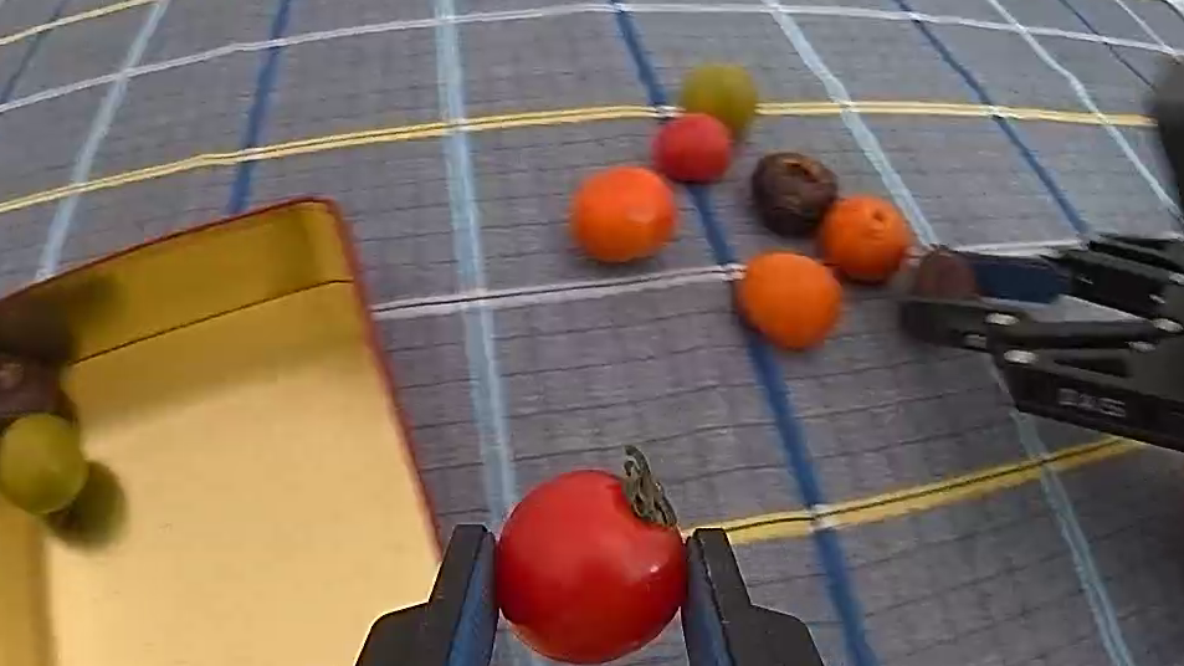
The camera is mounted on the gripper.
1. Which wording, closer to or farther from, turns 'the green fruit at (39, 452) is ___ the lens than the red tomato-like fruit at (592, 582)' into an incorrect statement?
closer to
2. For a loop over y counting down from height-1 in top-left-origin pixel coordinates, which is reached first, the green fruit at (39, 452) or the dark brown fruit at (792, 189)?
the green fruit
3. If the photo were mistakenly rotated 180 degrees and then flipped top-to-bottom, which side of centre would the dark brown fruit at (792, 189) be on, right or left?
left
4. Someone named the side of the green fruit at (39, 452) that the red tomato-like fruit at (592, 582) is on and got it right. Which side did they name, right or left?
right
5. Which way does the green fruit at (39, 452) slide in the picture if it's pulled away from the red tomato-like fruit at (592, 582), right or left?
left
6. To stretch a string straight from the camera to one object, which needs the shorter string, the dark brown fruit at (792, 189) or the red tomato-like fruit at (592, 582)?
the red tomato-like fruit
